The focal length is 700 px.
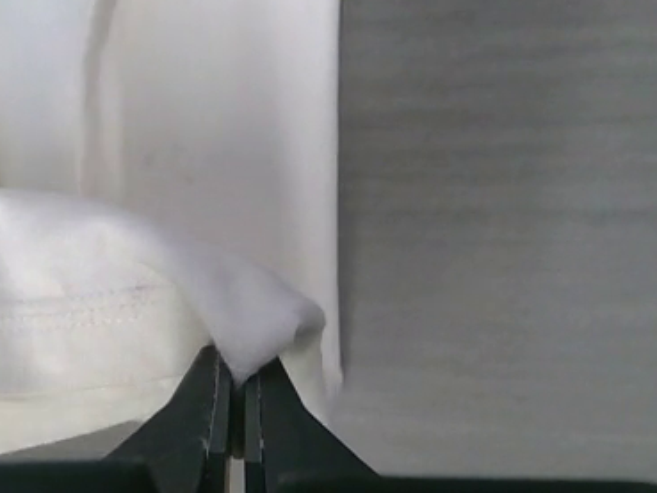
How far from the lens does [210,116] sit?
0.258 meters

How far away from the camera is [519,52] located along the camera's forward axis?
0.792 feet

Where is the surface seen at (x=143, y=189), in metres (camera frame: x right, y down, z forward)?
(-0.072, -0.022, 0.267)

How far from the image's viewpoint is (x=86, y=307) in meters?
0.151

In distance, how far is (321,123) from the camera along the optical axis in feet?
0.833

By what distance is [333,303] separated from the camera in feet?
0.866

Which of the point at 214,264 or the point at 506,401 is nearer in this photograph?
the point at 214,264

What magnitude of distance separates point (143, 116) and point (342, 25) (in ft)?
0.266

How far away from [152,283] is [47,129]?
15.1 centimetres

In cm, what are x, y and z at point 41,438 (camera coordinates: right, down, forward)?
(-6.9, 4.6, 15.8)

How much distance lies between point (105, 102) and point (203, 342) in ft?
0.500

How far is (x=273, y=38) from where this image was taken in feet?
0.824

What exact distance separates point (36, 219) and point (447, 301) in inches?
6.02

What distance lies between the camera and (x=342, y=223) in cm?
25.9

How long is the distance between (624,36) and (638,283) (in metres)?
0.082

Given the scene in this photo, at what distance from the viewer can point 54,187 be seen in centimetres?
27.2

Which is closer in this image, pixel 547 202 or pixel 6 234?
pixel 6 234

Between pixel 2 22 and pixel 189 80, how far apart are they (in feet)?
0.263

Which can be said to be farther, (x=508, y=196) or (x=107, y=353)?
(x=508, y=196)

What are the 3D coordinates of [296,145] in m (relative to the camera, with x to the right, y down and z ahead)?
(-0.012, -0.037, 0.256)

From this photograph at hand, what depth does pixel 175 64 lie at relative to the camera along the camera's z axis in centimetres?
25.7

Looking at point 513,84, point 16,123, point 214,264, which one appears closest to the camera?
point 214,264

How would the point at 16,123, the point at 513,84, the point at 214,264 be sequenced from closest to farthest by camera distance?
the point at 214,264 < the point at 513,84 < the point at 16,123
